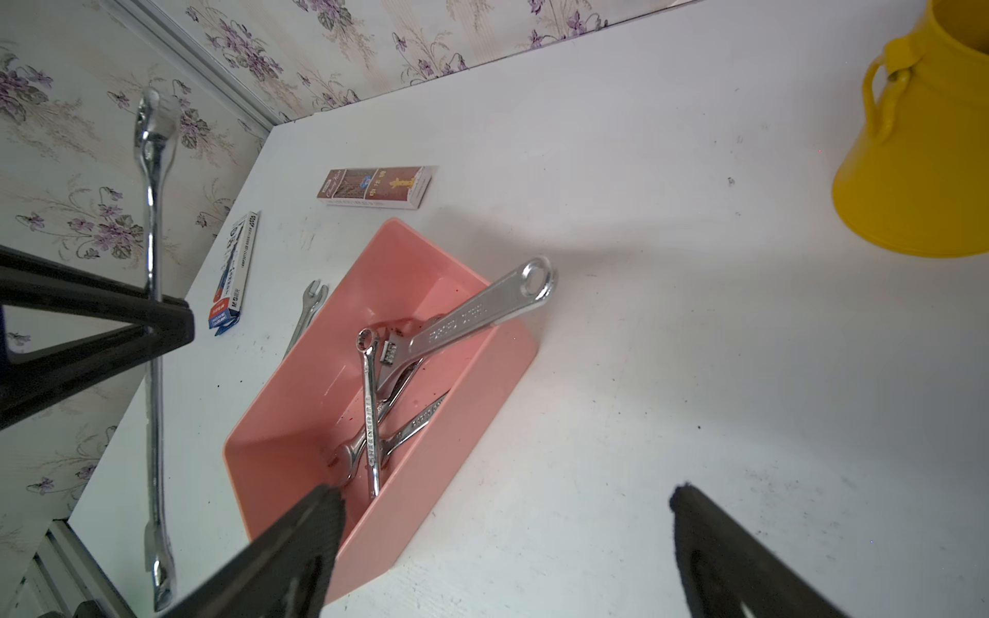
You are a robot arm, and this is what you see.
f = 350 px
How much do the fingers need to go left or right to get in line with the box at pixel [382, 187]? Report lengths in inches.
Left by 5.9 in.
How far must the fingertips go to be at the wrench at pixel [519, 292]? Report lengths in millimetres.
117 mm.
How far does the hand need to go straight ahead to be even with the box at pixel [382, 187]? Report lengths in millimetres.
405 mm.
